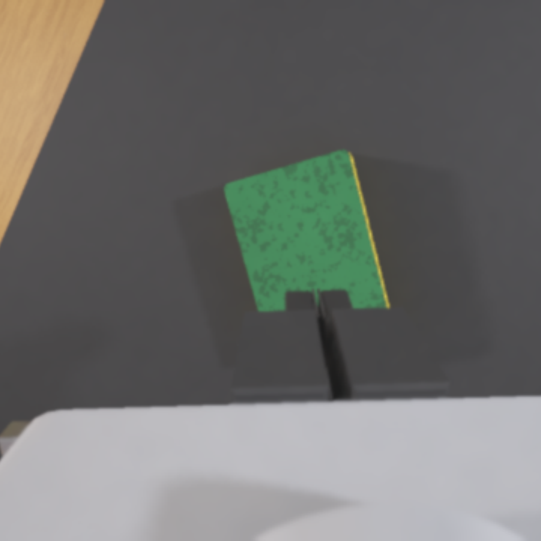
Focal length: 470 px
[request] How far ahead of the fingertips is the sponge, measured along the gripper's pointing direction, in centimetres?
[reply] 7.3
